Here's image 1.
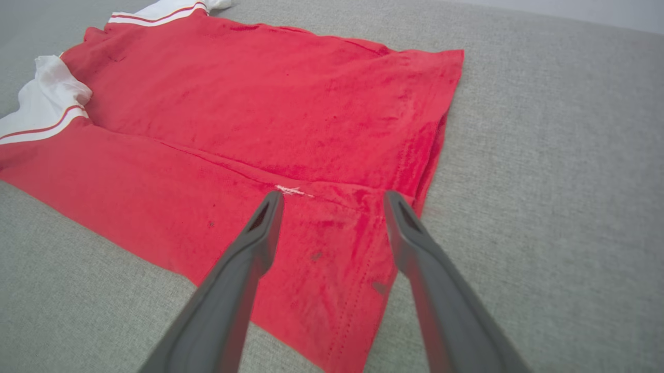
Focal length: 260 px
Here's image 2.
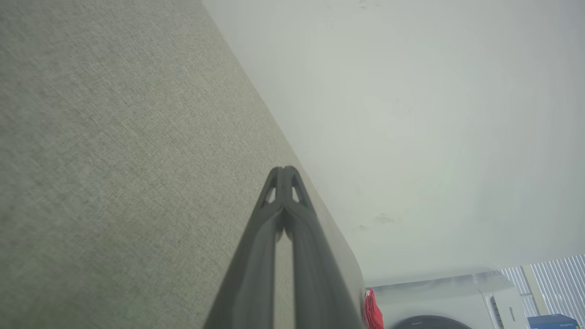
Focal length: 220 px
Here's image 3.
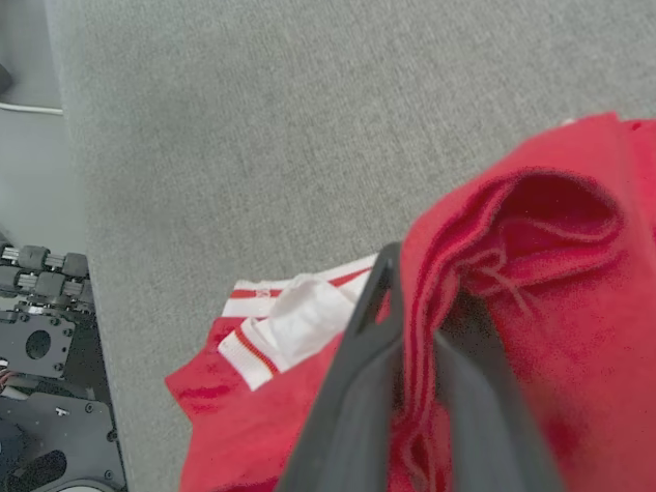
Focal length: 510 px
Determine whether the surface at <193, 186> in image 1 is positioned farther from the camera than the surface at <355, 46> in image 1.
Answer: No
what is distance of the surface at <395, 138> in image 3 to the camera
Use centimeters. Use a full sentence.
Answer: The z-distance from the camera to the surface at <395, 138> in image 3 is 21.0 cm.
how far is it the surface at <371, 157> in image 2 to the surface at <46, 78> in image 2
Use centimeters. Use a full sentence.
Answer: The straight-line distance between the surface at <371, 157> in image 2 and the surface at <46, 78> in image 2 is 72.4 cm.
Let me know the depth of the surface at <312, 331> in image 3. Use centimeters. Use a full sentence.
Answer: From the lens, the surface at <312, 331> in image 3 is about 18.6 cm away.
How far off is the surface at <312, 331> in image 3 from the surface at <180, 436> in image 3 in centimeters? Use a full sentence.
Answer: A straight line from the surface at <180, 436> in image 3 to the surface at <312, 331> in image 3 would be 7.5 cm long.
